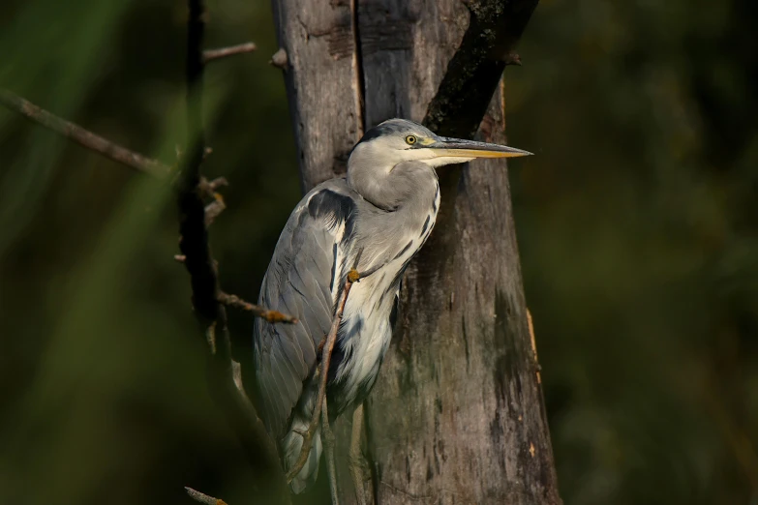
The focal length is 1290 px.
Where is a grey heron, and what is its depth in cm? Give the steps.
Pixel: (323, 267)
Endpoints: (291, 488), (419, 125)
Apparent size = sqrt((419 - 291)^2 + (488 - 125)^2) = 385 px
Actual size: about 52.9 cm
Distance from the camera = focal length * actual size / apparent size = 1290 * 52.9 / 385 = 177.2 cm
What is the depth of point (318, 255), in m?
1.782
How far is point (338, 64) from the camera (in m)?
1.741
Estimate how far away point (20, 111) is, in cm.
78.3
